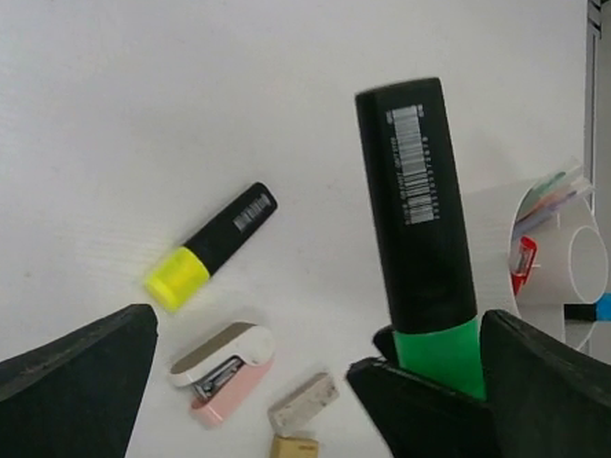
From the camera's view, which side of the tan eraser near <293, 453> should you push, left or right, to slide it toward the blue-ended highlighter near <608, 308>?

Left.

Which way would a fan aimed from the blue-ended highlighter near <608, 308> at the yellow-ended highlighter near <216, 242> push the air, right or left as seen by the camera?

Left.

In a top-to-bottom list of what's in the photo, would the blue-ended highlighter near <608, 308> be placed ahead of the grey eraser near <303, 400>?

Yes.

